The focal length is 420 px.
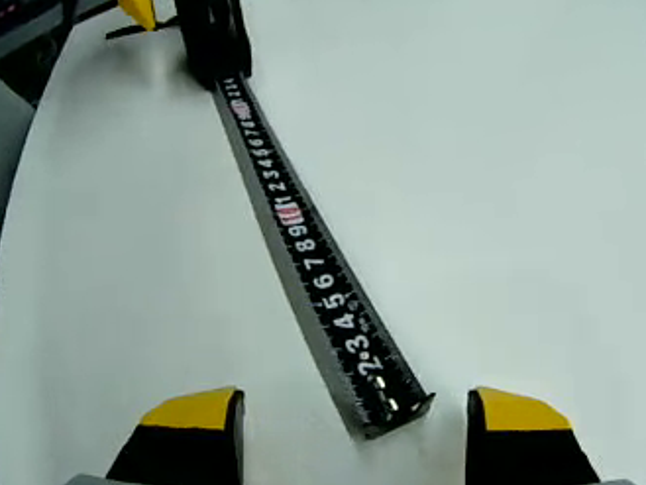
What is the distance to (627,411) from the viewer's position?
0.118 meters

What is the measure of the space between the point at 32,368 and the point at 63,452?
4.6cm

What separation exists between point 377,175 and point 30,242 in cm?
21.1

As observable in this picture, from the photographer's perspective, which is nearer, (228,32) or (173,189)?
(173,189)

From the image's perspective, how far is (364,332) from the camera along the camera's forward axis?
15.0 cm

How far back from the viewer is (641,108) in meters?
0.210

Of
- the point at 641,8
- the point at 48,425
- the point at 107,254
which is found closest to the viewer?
the point at 48,425

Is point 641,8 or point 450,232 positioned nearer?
point 450,232

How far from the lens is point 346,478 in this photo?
0.126m

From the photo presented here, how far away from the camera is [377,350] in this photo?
0.144 meters

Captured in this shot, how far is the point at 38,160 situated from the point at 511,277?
33.2cm

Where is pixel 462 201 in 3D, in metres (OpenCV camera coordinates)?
(0.065, -0.018, 0.187)

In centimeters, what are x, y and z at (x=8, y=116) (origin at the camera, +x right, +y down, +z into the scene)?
(-29.5, -10.1, 29.2)

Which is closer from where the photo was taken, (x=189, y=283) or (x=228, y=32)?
(x=189, y=283)

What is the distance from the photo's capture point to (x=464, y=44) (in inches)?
10.98

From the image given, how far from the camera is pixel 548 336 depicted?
14.3 cm

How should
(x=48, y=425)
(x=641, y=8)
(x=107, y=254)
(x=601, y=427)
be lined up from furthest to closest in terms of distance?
(x=641, y=8), (x=107, y=254), (x=48, y=425), (x=601, y=427)

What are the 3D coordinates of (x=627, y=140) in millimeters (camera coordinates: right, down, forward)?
(182, -55, 195)

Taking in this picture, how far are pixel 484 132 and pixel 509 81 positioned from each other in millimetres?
61

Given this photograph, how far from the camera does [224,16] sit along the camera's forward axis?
25.5 cm

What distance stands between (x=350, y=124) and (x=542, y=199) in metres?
0.117

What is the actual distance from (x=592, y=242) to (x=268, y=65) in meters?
0.257

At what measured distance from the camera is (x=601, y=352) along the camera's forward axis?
0.135 metres
